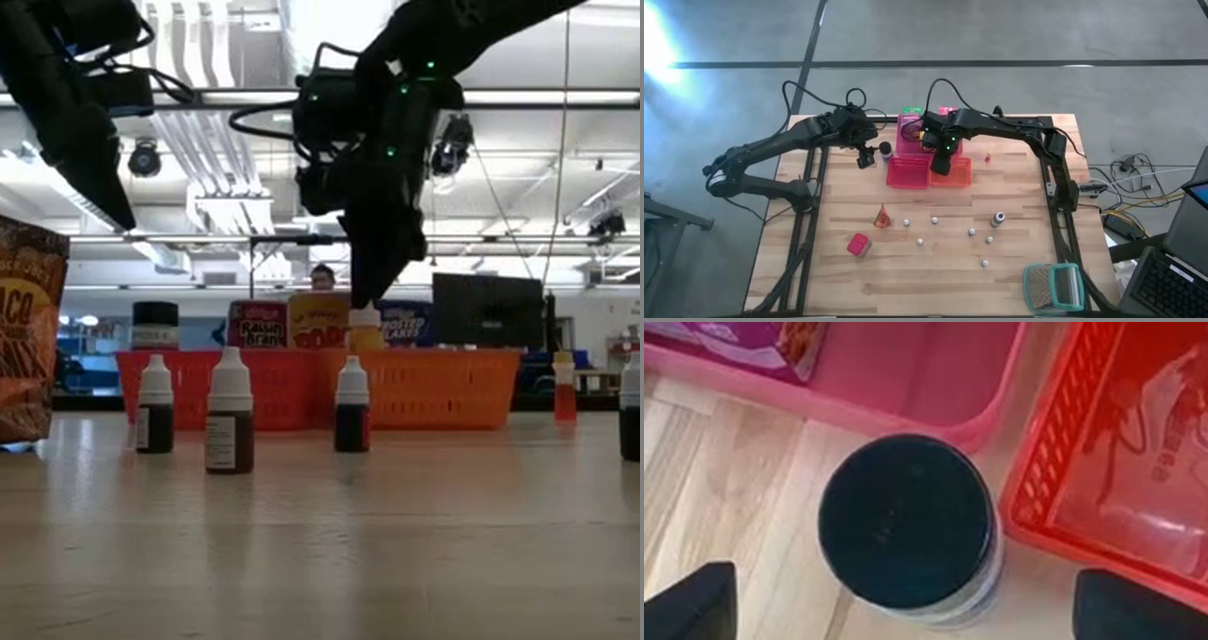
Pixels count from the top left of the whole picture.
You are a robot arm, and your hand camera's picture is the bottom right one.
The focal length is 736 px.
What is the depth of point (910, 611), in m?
0.184
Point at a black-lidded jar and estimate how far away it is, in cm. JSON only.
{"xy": [907, 527], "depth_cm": 18.2}
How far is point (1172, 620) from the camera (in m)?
0.086
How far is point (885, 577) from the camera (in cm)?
18.1
